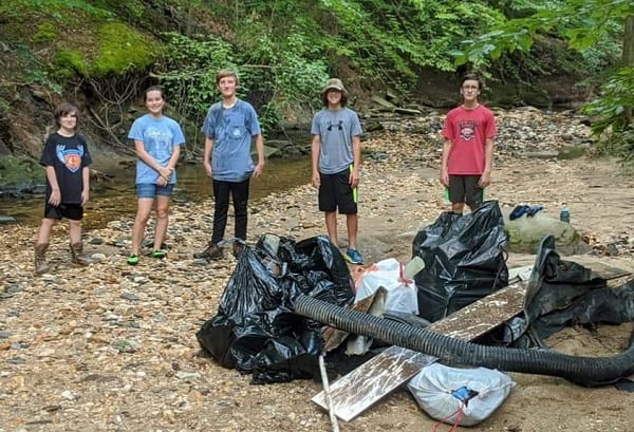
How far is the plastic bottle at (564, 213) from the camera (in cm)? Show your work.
Edge pixels: (565, 204), (564, 222)
Actual span ≈ 17.1 cm
Apparent span = √((565 - 564)² + (222 - 204)²) = 18 px
Focal length ≈ 700 px
Distance = focal length × actual span / apparent span = 700 × 17.1 / 18 = 665.0 cm
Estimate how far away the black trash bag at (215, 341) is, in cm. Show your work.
Edge pixels: (221, 315), (221, 366)
Actual span ≈ 29.4 cm
Apparent span = 366 - 315 = 51 px
Distance = focal length × actual span / apparent span = 700 × 29.4 / 51 = 403.5 cm
